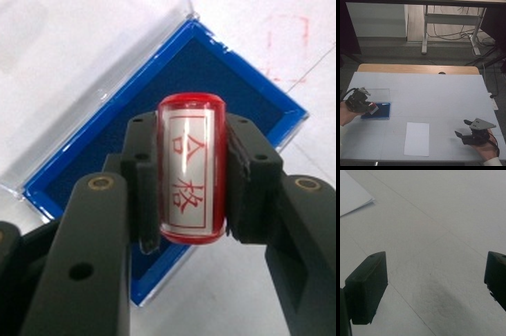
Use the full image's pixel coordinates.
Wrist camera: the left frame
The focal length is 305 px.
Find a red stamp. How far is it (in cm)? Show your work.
Pixel: (192, 179)
Edges: (191, 93), (191, 244)
Apparent size = 244 − 93 = 151 px
Actual size ≈ 4.9 cm
Depth = focal length × actual size ÷ apparent size = 305 × 4.9 ÷ 151 = 9.9 cm
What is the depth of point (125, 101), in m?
0.16
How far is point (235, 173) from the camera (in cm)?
9.2
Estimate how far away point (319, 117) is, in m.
0.18
